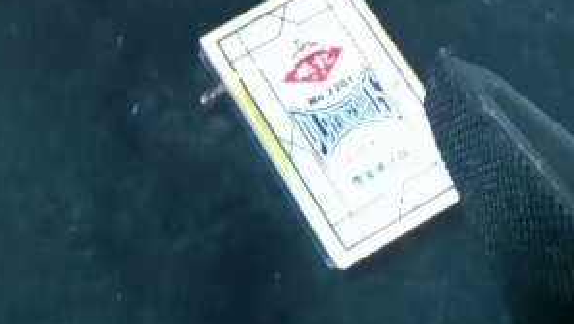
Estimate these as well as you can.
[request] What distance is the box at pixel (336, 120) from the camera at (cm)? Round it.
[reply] 23 centimeters
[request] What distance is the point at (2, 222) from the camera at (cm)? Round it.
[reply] 22 centimeters
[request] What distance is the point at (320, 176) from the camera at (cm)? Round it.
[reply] 23 centimeters
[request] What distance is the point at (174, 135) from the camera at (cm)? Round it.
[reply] 24 centimeters
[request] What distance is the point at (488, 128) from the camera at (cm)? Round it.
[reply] 11 centimeters
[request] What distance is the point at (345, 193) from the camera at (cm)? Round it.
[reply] 23 centimeters
